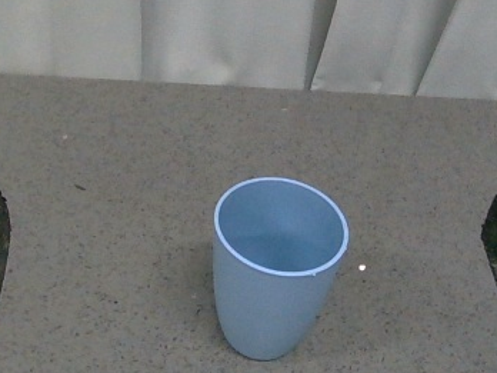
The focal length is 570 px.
Prompt: How wide is the blue cup at (280, 245) where the fingers would close on it (cm)? Round it. Number only.
Response: 7

Prompt: What is the longest dimension of the blue cup at (280, 245) (cm)? Round it. Number only.
Response: 11

